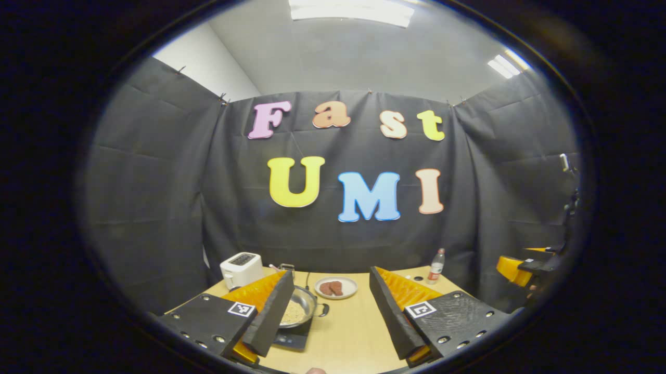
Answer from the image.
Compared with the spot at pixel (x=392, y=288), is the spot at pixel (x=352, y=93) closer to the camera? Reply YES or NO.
NO.
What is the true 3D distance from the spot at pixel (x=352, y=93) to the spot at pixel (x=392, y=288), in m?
1.334 metres.
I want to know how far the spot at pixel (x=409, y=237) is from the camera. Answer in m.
0.968 metres.
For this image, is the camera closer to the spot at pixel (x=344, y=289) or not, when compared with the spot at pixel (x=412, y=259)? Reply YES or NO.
YES.
